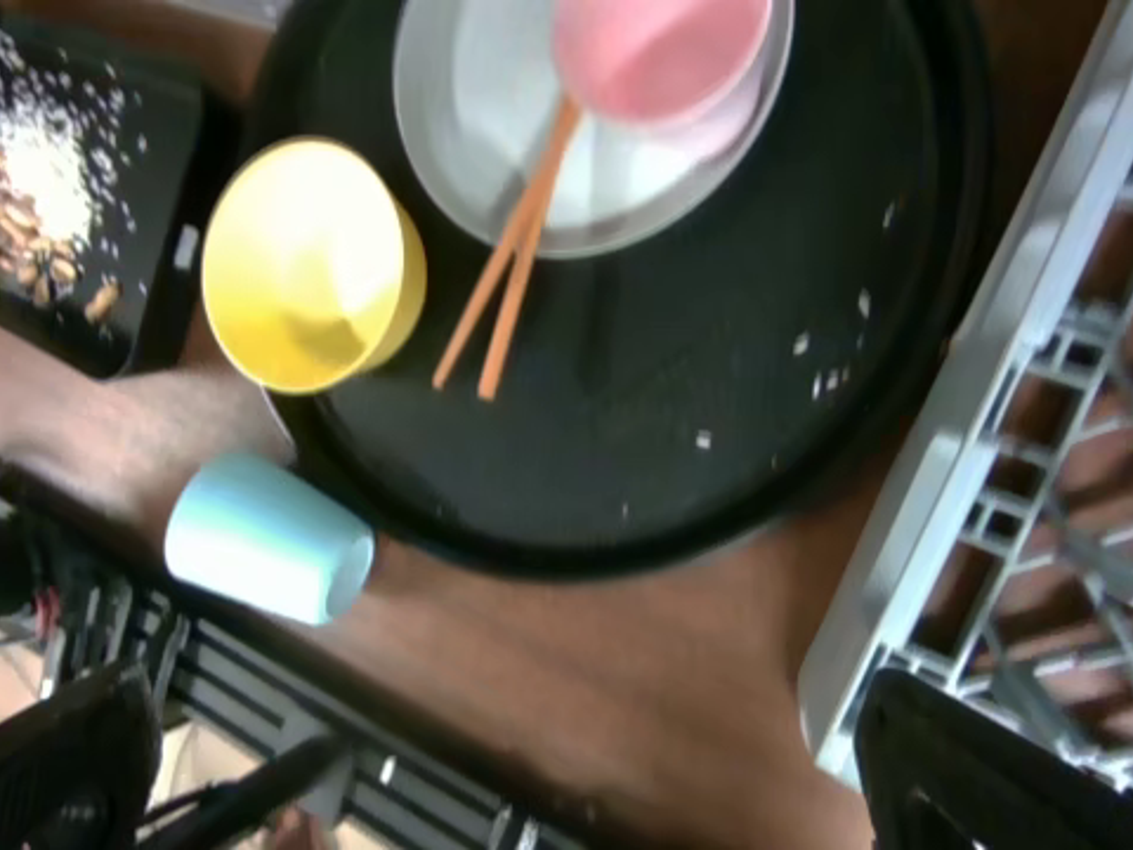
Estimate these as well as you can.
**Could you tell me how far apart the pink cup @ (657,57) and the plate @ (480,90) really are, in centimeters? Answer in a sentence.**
As the crow flies, the pink cup @ (657,57) to the plate @ (480,90) is 13.9cm.

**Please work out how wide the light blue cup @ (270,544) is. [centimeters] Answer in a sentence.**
The span of the light blue cup @ (270,544) from edge to edge is 6.5cm.

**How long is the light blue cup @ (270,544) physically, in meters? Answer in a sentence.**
Along its longest axis, the light blue cup @ (270,544) measures 0.100m.

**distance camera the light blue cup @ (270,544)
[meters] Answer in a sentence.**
The distance between the lens and the light blue cup @ (270,544) is 0.369m.

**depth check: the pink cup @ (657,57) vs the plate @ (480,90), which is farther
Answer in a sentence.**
In this photo, of the pink cup @ (657,57) and the plate @ (480,90), the more distant one is the plate.

